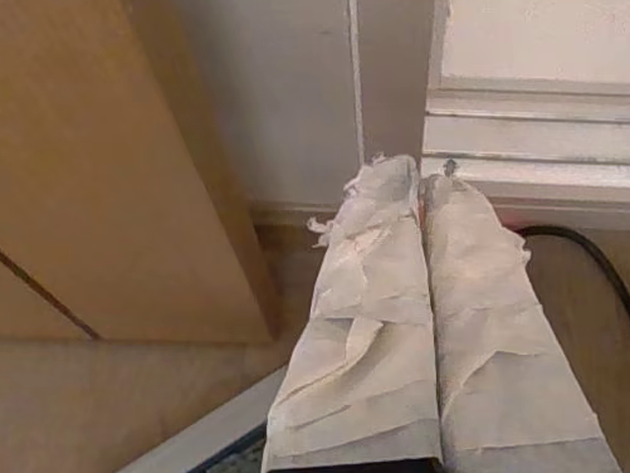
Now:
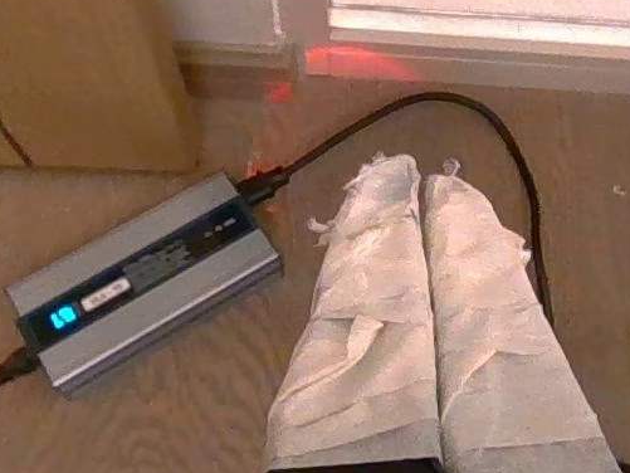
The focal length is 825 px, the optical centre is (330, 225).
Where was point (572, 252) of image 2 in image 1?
out of view
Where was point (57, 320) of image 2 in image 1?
out of view
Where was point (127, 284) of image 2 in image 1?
out of view
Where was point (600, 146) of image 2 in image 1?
out of view
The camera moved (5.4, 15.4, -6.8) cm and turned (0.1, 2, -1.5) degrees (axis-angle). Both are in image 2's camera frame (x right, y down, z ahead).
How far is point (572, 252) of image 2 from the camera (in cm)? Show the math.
Same point in image 1: out of view, so can't triangulate
Depth by eye ≈ 76.8 cm
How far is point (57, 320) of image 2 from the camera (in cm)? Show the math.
Same point in image 1: out of view, so can't triangulate
Depth by eye ≈ 68.8 cm
